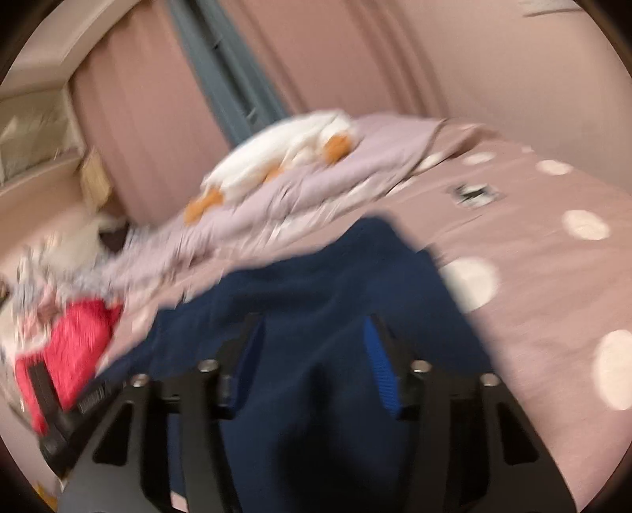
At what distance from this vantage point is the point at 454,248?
0.236m

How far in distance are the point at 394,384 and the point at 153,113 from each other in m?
1.676

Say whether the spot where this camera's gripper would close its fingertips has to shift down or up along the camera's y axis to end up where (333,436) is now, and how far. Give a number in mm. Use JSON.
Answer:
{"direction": "down", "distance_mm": 61}

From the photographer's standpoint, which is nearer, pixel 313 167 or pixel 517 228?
pixel 517 228

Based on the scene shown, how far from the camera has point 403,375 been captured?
67mm

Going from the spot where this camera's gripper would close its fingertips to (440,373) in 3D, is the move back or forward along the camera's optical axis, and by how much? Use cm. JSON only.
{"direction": "back", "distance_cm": 6.5}

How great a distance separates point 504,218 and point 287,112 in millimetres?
1185

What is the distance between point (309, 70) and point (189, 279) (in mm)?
1139

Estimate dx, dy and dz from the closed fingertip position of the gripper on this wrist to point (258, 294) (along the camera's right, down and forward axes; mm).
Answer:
(-57, -1, 98)

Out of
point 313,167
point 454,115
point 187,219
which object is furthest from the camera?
point 454,115

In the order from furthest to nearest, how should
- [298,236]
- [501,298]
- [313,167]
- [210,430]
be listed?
[313,167] > [298,236] > [501,298] > [210,430]

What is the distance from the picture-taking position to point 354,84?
1.018 meters

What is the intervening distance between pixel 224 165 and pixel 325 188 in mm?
403

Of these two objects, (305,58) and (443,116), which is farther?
(443,116)

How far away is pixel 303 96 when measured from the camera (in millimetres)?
1051

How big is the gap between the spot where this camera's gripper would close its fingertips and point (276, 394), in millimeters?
56

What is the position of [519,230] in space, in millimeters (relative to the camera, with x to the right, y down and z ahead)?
(225, -31, 200)

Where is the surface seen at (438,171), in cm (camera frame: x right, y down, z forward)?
(23.5, -16.8, 40.8)

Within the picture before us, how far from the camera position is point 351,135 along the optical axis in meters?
0.664

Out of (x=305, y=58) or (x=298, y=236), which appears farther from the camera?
(x=305, y=58)

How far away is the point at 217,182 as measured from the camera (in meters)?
0.716

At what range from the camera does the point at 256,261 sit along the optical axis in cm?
45.4

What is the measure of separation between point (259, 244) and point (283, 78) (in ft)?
3.363

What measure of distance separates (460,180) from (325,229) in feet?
0.834

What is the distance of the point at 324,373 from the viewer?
0.138 meters

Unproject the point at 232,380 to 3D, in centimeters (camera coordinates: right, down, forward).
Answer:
(-2.6, 3.7, 6.4)

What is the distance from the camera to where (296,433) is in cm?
11.0
